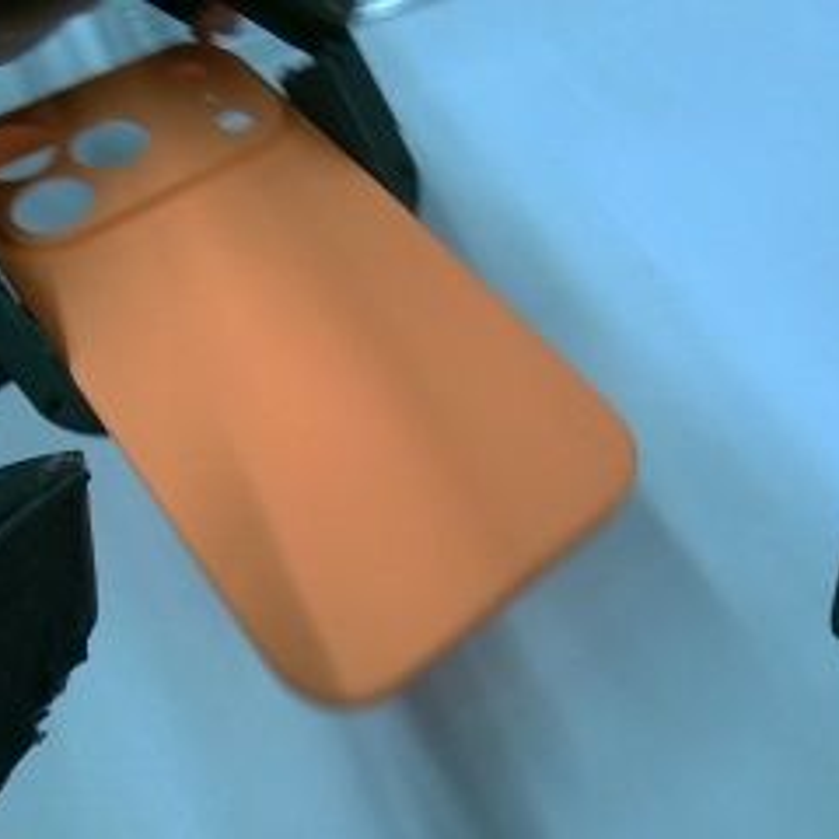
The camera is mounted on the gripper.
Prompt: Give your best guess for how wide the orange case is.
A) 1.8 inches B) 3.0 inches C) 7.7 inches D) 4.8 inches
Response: B) 3.0 inches

